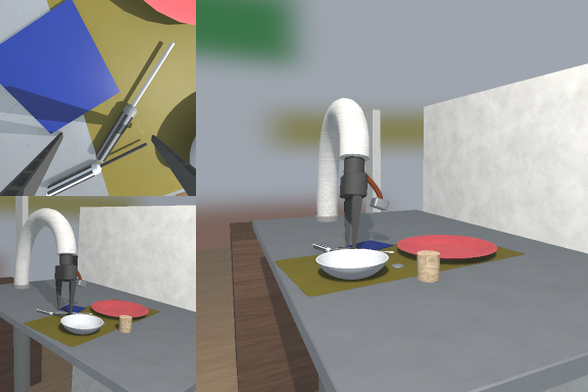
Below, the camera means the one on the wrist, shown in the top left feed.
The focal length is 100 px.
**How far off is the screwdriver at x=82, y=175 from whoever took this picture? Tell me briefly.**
In this image, the depth of the screwdriver at x=82, y=175 is roughly 0.128 m.

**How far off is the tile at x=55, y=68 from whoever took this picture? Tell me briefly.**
In this image, the depth of the tile at x=55, y=68 is roughly 0.090 m.

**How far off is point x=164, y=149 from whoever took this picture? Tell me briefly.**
In this image, the depth of point x=164, y=149 is roughly 0.091 m.

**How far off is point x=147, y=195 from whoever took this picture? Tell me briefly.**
In this image, the depth of point x=147, y=195 is roughly 0.186 m.

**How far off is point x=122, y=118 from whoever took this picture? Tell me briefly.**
In this image, the depth of point x=122, y=118 is roughly 0.109 m.

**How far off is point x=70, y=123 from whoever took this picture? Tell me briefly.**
In this image, the depth of point x=70, y=123 is roughly 0.114 m.

